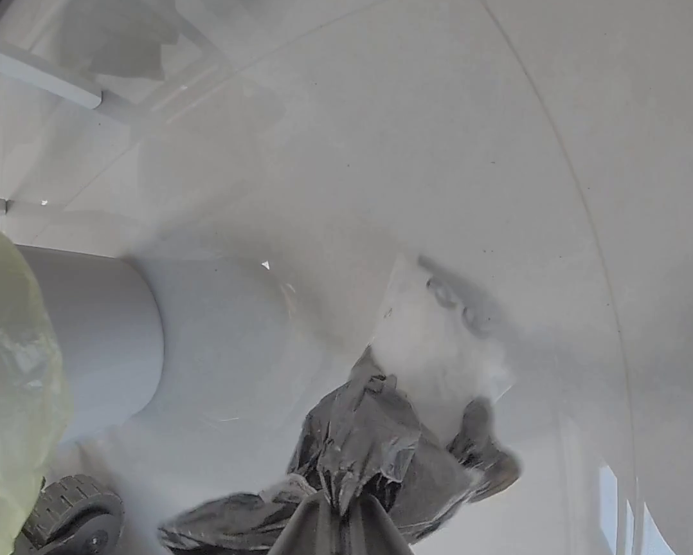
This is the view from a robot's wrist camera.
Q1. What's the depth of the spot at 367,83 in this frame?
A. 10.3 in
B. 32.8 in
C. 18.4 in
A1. A

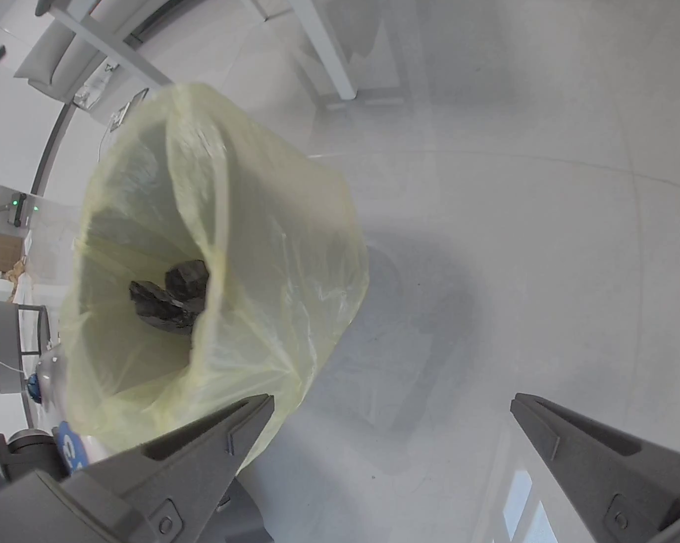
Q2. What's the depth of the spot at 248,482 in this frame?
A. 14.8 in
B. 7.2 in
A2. A

